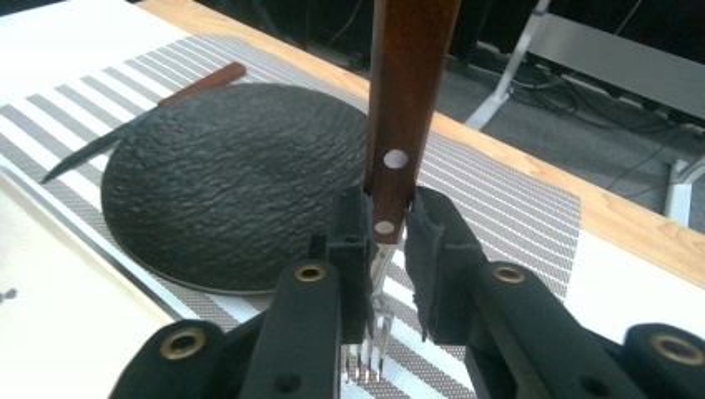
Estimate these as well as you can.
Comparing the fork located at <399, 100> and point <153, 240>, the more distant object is point <153, 240>.
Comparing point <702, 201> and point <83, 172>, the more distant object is point <702, 201>.
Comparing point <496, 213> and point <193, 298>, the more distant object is point <496, 213>.
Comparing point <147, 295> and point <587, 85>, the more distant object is point <587, 85>.
